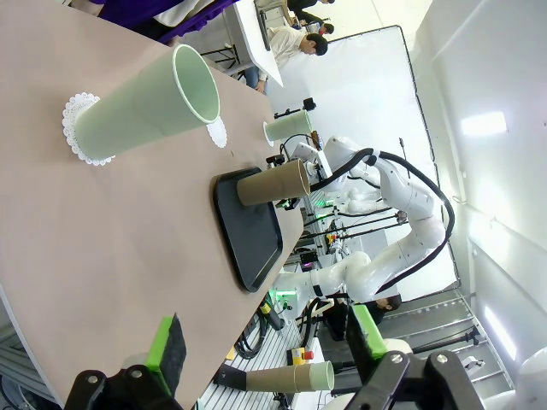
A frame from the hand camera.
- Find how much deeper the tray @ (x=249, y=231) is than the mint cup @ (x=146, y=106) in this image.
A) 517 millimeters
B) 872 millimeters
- A
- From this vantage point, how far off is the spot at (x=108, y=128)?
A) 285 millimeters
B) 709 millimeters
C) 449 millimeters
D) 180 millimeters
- A
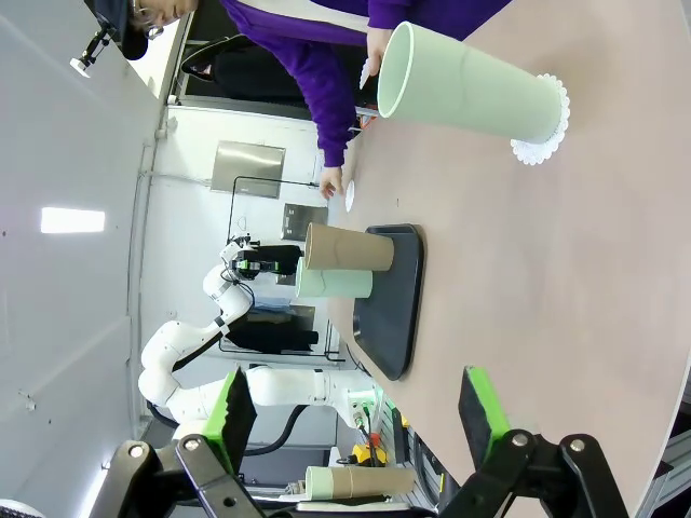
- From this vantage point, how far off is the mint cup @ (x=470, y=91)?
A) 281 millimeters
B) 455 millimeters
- A
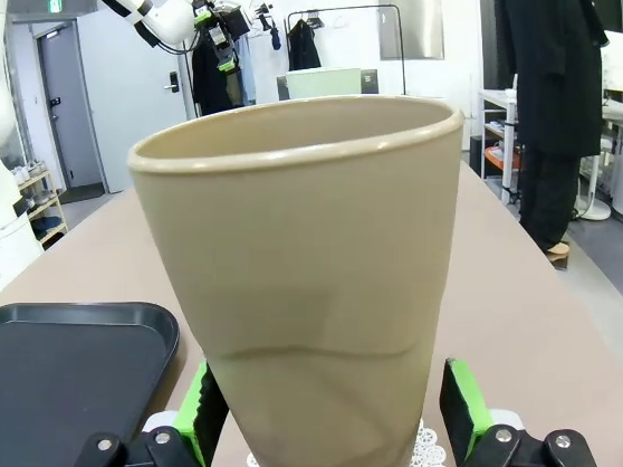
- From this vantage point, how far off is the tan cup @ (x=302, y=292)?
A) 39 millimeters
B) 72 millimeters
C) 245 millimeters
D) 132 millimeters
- B
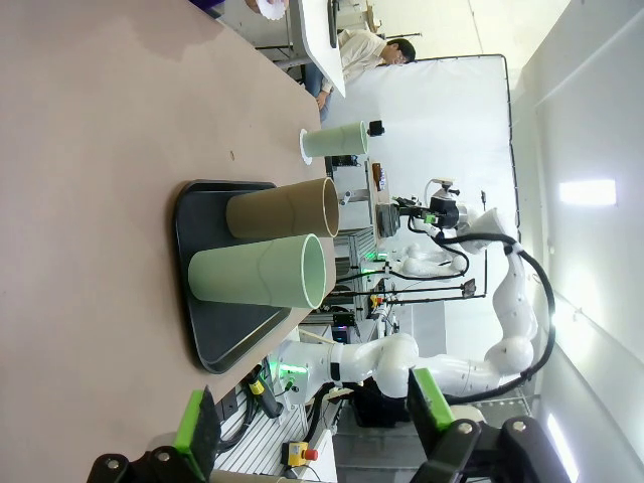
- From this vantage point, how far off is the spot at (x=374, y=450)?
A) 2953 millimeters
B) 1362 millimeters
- A
